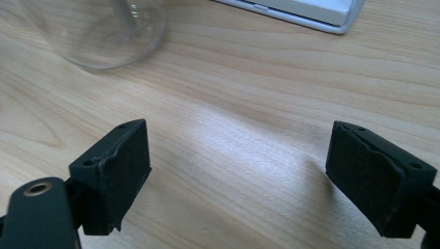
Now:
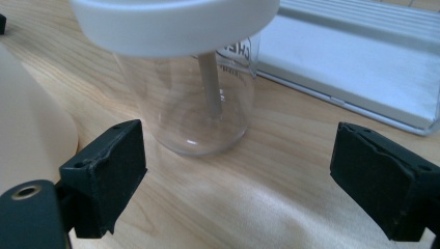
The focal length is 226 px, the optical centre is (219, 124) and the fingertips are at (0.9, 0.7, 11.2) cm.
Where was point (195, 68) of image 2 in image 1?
out of view
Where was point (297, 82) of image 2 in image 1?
out of view
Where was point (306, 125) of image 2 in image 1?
[229, 34]
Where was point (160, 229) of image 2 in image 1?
[67, 142]
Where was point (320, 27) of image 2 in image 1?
out of view
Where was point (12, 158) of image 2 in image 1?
out of view
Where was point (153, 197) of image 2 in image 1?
[61, 115]
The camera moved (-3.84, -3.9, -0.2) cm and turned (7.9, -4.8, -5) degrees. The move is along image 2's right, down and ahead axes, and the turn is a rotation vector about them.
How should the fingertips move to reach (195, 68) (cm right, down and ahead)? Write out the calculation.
Same point in image 1: out of view, so can't triangulate
Depth by eye ≈ 12.3 cm
Right of the camera = (x - centre x) * depth / focal length = (195 - 219) * 12.3 / 226 = -1.3 cm
Down from the camera = (y - centre y) * depth / focal length = (68 - 124) * 12.3 / 226 = -3.0 cm
From the fingertips = (right, down, depth) - fingertips = (-1.3, -3.0, 12.3) - (0.9, 0.7, 11.2) = (-2.2, -3.7, 1.1) cm
If I closed now, would that point be between the fingertips? no
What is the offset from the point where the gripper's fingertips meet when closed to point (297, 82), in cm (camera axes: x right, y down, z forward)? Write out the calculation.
Same point in image 1: out of view, so can't triangulate
Depth by eye ≈ 17.6 cm
Right of the camera = (x - centre x) * depth / focal length = (297 - 219) * 17.6 / 226 = 6.1 cm
Down from the camera = (y - centre y) * depth / focal length = (82 - 124) * 17.6 / 226 = -3.3 cm
From the fingertips = (right, down, depth) - fingertips = (6.1, -3.3, 17.6) - (0.9, 0.7, 11.2) = (5.2, -4.0, 6.4) cm
If I closed now, would that point be between the fingertips? no
